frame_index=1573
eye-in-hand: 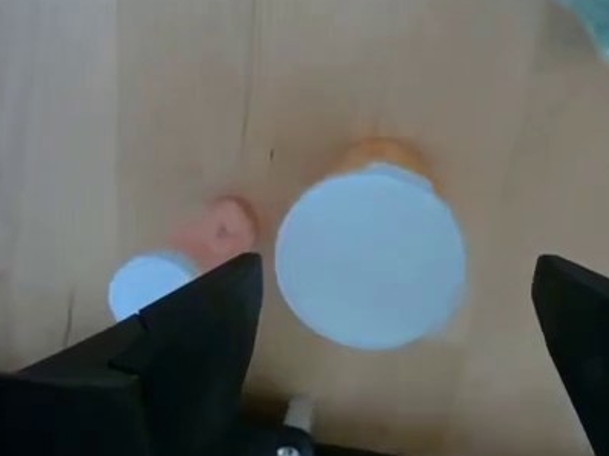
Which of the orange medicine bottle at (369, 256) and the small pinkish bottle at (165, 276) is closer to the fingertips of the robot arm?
The orange medicine bottle sits closer.
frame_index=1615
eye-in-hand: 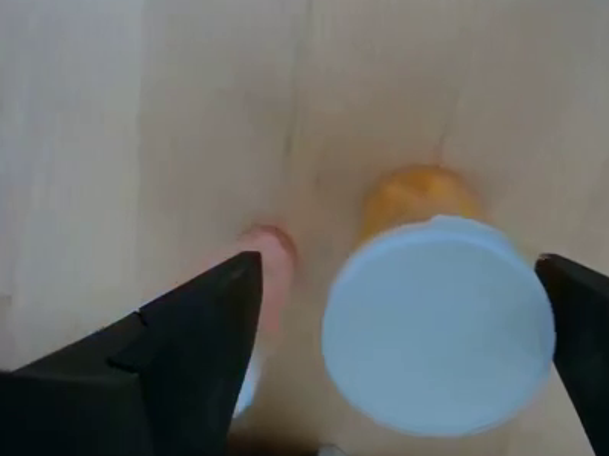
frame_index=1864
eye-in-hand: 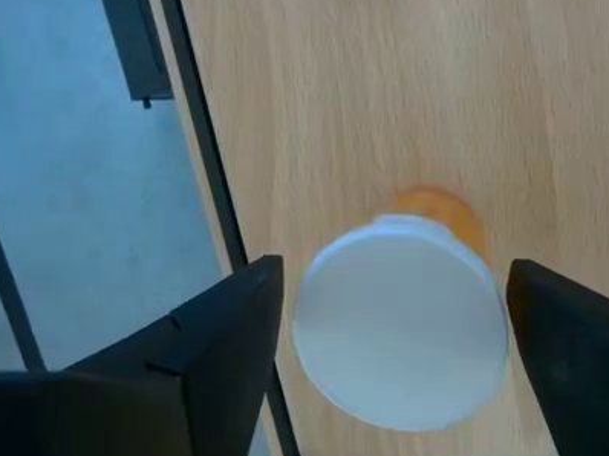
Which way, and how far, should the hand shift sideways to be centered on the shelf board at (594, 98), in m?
Should be 0.060m to the right.
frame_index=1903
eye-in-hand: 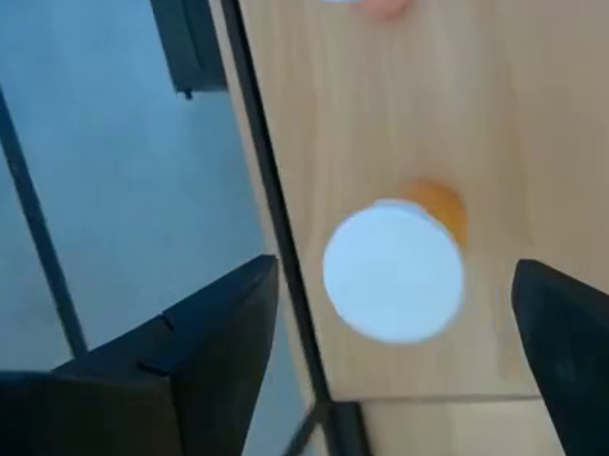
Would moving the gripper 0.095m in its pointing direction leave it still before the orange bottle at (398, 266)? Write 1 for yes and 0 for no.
0
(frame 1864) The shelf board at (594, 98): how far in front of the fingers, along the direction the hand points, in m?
About 0.049m along the axis.
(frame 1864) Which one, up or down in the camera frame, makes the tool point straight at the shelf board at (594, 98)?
That's a move up.
